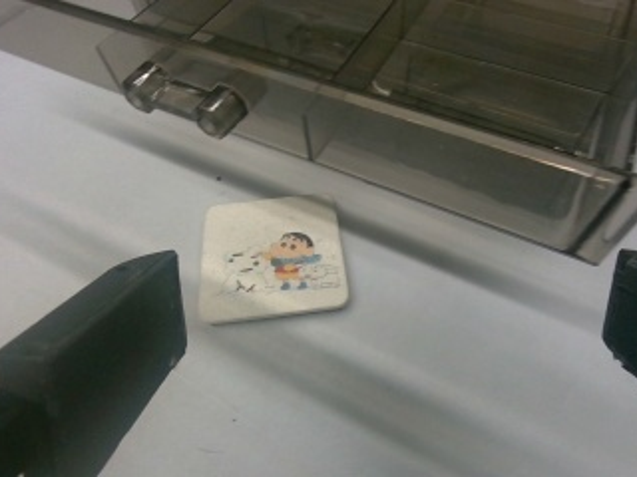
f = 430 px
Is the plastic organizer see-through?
yes, it is see-through
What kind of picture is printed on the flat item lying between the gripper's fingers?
a cartoon child with dark hair
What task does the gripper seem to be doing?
reaching to pick up a small square card
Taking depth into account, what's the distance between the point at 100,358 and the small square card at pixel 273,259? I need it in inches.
Just about 4.5 in.
